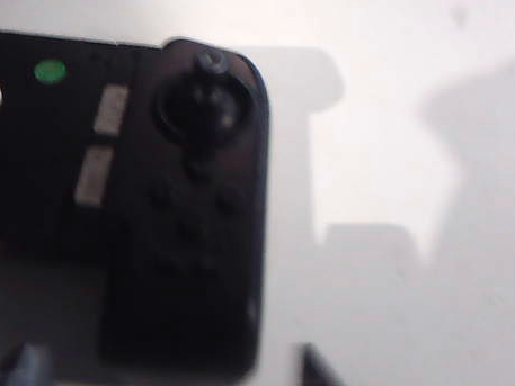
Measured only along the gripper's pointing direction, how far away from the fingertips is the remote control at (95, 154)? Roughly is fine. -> 7 cm
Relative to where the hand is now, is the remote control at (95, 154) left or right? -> Left
